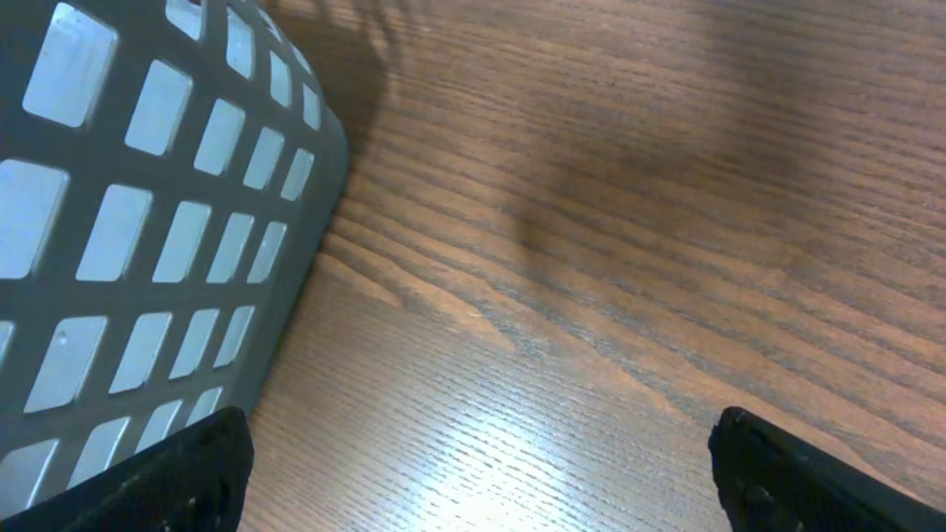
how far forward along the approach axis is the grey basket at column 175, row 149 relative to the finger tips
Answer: about 5.3 cm
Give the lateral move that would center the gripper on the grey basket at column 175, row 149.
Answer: left 7.7 cm
